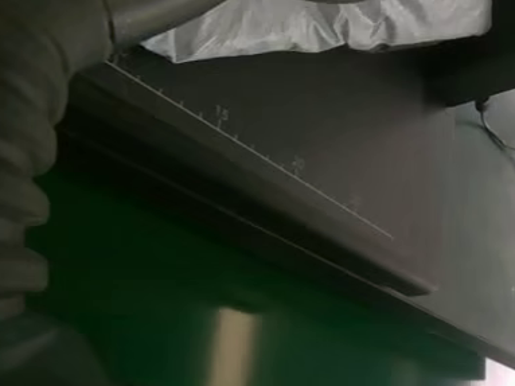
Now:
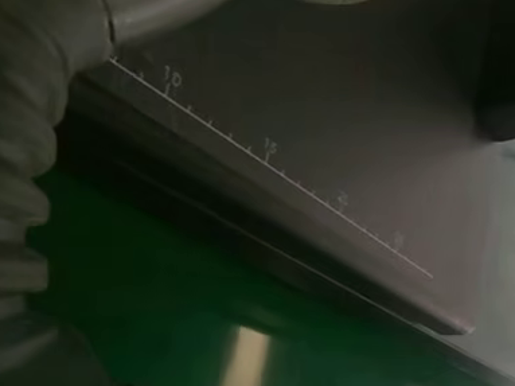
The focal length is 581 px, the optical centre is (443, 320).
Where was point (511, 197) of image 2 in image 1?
[471, 163]
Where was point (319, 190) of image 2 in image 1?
[272, 154]
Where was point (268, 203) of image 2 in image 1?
[222, 168]
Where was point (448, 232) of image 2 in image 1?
[406, 195]
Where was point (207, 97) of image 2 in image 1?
[153, 65]
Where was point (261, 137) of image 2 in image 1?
[210, 104]
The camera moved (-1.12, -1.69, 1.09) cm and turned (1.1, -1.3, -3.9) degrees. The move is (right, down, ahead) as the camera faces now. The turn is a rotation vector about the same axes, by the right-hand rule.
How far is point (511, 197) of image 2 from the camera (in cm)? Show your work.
In image 1: (471, 163)
Lens distortion: small
Without the rotation = (471, 163) rotated by (-1.1, 1.3, 3.9) degrees = (494, 177)
Disparity in y = 177 - 197 = -20 px
Pixels from centre = 177 - 320 = -143 px
Depth = (focal length * move down - pixels from centre * move ahead) / disparity = (581 * (-1.69) - (-143) * 1.09) / (-20) = (-981.89 - (-155.87)) / (-20) = -826.02 / (-20) = 41.3 cm
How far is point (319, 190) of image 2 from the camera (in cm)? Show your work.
In image 1: (272, 154)
Lens distortion: small
Without the rotation = (272, 154) rotated by (-1.1, 1.3, 3.9) degrees = (298, 156)
Disparity in y = 156 - 190 = -34 px
Pixels from centre = 156 - 320 = -164 px
Depth = (focal length * move down - pixels from centre * move ahead) / disparity = (581 * (-1.69) - (-164) * 1.09) / (-34) = (-981.89 - (-178.76)) / (-34) = -803.13 / (-34) = 23.6 cm
